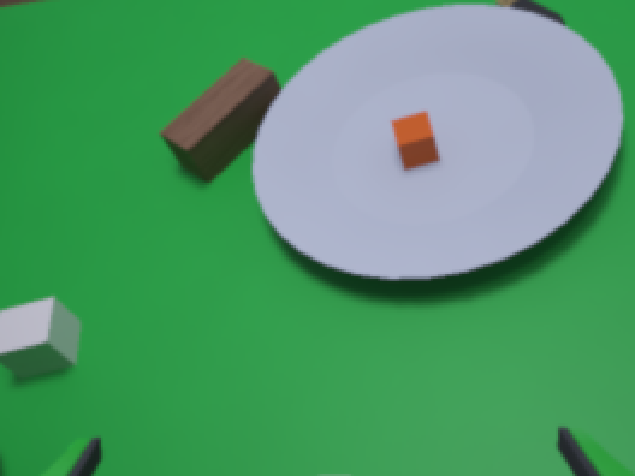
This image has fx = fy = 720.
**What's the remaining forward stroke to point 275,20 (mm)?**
421 millimeters

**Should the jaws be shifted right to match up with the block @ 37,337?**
Nope

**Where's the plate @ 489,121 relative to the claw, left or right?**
Right

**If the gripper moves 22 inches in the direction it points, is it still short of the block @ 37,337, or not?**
Nope

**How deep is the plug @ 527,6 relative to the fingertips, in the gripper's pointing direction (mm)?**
337 millimeters

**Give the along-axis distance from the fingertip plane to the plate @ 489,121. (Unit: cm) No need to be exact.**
28 centimeters

